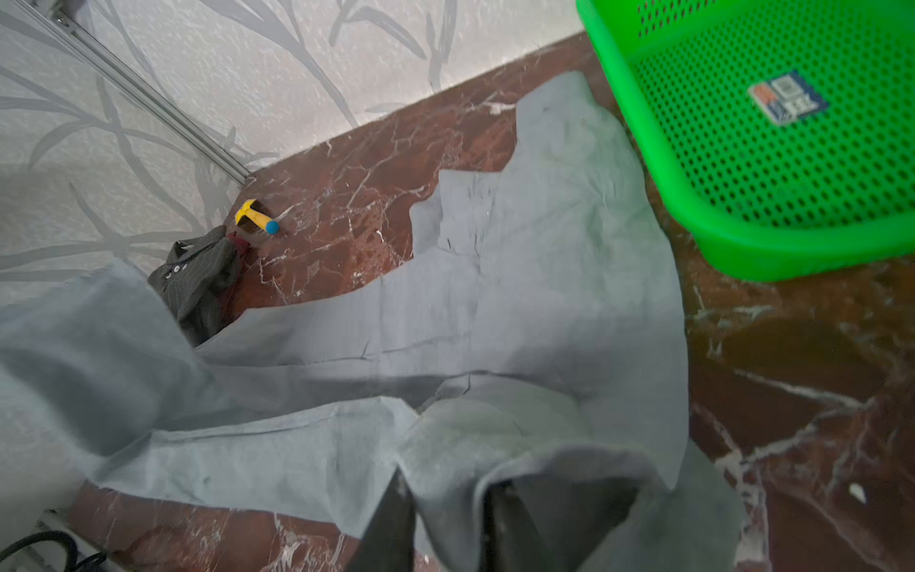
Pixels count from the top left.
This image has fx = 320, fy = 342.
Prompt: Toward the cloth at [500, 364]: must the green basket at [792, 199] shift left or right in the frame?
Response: Left.

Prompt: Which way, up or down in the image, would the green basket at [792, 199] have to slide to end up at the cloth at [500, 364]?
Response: Down.

